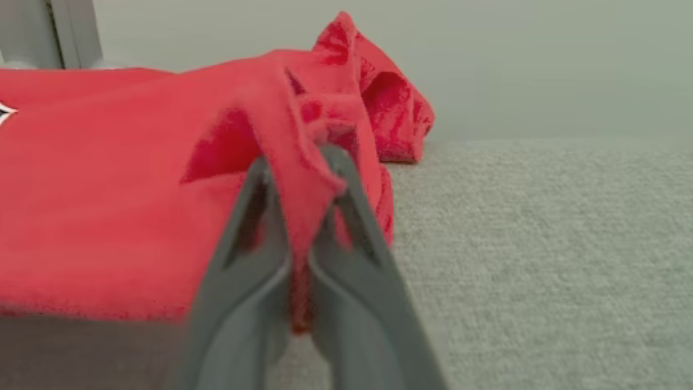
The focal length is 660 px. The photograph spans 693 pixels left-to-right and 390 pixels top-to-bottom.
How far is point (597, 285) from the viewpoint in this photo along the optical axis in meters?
0.180

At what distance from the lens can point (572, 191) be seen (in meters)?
0.213

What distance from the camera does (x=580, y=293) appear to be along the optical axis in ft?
0.581

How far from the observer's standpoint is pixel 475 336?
164 millimetres

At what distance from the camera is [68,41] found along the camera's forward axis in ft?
1.470

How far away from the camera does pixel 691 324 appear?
171 millimetres

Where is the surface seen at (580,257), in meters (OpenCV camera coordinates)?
(0.063, 0.016, 0.188)

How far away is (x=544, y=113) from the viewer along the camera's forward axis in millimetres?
522

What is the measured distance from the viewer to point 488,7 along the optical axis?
45.7cm

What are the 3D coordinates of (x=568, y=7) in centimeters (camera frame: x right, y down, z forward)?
(15.4, -13.1, 46.2)

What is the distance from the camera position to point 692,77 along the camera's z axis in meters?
0.510

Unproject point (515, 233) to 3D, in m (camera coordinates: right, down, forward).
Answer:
(0.048, 0.011, 0.197)
